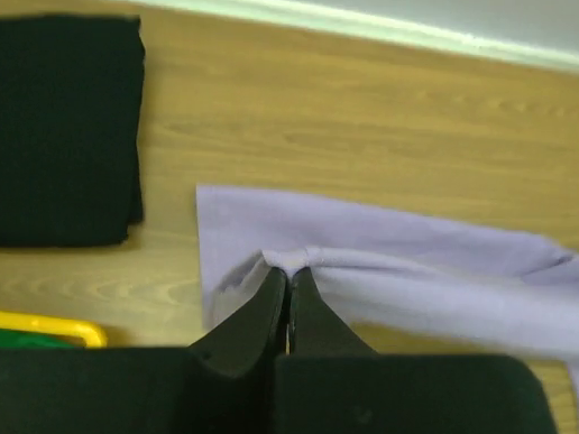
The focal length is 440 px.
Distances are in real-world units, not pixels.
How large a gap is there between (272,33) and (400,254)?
11.23 inches

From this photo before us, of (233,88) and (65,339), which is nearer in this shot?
(65,339)

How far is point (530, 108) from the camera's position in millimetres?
513

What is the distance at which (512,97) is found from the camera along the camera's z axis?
0.51 m

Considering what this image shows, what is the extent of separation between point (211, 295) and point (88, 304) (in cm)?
10.9

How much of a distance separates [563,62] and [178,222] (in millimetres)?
511

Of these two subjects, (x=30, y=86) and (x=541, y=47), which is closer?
(x=30, y=86)

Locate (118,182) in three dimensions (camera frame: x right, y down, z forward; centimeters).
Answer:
(-15.3, -3.1, 40.1)

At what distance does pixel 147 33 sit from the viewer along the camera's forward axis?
1.578 feet

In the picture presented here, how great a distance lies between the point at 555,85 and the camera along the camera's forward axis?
20.71 inches

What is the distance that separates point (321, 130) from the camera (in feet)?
1.55

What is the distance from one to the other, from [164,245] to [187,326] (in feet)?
0.26

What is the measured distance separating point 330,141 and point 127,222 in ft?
0.72

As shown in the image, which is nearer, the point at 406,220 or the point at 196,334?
the point at 196,334

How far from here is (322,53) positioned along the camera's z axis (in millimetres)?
499

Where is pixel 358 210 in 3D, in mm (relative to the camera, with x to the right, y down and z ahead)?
(71, -7, 447)

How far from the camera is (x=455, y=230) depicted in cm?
45.2

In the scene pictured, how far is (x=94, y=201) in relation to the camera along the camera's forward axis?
1.282ft

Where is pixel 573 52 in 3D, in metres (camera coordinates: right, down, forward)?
(0.364, -0.211, 0.541)

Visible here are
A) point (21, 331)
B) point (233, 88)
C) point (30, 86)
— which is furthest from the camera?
point (233, 88)

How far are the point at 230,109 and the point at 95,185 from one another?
15.7cm

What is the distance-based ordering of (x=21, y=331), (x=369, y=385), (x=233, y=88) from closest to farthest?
(x=369, y=385) → (x=21, y=331) → (x=233, y=88)

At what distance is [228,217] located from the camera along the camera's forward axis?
433 millimetres
